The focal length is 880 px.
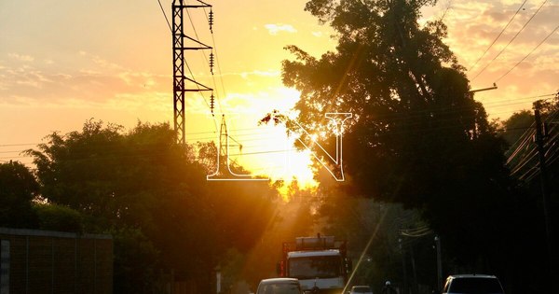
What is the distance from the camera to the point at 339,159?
51781 millimetres

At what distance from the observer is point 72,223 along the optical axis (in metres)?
30.7

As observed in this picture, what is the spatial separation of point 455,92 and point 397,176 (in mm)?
6295

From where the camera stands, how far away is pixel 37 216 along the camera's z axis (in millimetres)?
29781

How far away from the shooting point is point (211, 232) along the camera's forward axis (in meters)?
54.9

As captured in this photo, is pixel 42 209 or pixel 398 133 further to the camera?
pixel 398 133

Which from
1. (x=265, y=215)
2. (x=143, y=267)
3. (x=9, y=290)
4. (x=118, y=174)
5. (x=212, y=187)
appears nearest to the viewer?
(x=9, y=290)

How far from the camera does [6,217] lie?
1088 inches

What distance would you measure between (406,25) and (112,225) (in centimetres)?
2186

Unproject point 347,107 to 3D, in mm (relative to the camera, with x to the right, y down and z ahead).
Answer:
(4118, -2385, 53781)

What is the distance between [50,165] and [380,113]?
65.1 feet

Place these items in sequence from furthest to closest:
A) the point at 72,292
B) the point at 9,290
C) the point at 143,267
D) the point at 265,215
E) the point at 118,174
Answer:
the point at 265,215, the point at 118,174, the point at 143,267, the point at 72,292, the point at 9,290

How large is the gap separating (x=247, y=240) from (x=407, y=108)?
22650 millimetres

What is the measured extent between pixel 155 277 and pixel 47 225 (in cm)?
1308

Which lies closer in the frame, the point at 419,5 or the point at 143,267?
the point at 143,267

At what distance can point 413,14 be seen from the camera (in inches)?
2131

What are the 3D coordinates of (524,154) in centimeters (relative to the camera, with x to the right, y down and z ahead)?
(1790, 55, 6456)

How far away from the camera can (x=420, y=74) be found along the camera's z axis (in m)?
53.2

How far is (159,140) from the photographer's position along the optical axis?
52406 millimetres

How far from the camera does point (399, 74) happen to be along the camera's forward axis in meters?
53.0

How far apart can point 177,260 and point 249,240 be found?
19.6 meters

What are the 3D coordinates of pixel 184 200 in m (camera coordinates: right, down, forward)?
(-5.51, 3.10, 51.44)

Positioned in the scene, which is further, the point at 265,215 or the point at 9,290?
the point at 265,215
